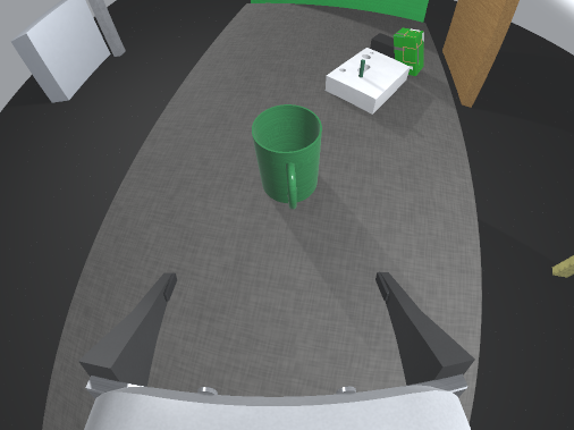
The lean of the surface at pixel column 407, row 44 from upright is 0°.
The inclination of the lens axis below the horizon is 62°.
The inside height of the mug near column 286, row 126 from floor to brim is 10.4 centimetres.
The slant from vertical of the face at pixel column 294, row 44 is 90°.
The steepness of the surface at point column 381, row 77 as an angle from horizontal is 0°.
